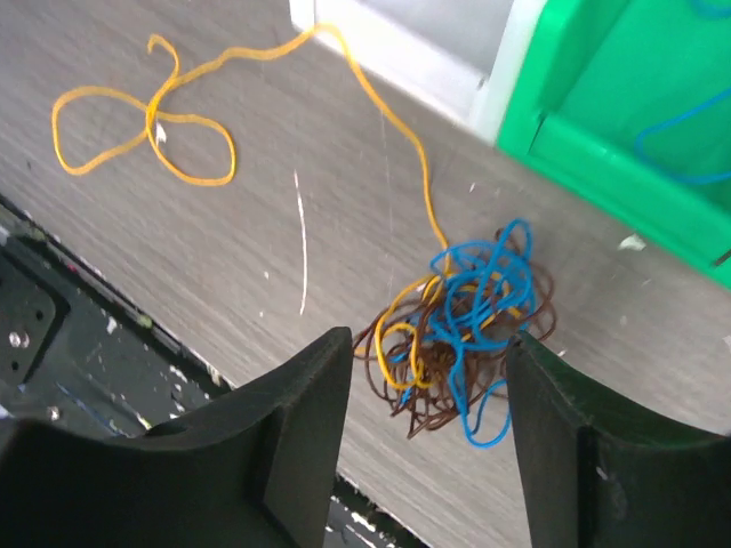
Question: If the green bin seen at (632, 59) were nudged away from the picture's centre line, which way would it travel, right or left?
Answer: Right.

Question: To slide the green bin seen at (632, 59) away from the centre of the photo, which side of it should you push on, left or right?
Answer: Left.

